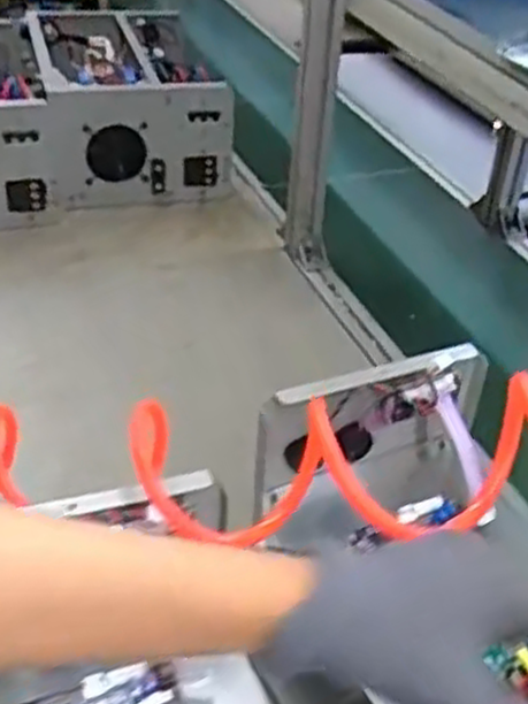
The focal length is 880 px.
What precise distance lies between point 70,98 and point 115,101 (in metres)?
0.060

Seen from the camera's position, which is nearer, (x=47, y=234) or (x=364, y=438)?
(x=364, y=438)

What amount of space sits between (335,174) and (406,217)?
0.161 m

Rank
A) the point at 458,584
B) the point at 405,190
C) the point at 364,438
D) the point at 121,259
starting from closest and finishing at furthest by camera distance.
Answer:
the point at 458,584 < the point at 364,438 < the point at 121,259 < the point at 405,190

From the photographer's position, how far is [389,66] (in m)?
2.029

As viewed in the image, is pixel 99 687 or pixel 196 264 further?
pixel 196 264

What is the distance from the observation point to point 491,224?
1.372 m

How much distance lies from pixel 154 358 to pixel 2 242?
13.06 inches

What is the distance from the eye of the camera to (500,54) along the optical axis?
0.803m

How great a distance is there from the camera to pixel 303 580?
0.338 metres

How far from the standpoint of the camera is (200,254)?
128.6cm

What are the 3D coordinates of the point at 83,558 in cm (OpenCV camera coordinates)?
(-6.4, 7.3, 31.2)

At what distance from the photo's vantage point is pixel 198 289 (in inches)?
47.54

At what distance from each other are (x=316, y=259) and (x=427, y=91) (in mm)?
988

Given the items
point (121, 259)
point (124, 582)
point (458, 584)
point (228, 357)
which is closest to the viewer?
point (124, 582)

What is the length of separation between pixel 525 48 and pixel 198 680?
0.633 metres

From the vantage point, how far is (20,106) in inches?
47.45

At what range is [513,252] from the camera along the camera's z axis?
4.385ft

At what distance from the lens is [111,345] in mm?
1091

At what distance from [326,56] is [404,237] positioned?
33.5cm

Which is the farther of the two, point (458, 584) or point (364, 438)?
point (364, 438)

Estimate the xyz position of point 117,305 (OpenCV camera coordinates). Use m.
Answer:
(-0.187, -0.059, 1.151)

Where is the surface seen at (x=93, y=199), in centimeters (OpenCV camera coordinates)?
(-25.2, -22.5, 134.0)
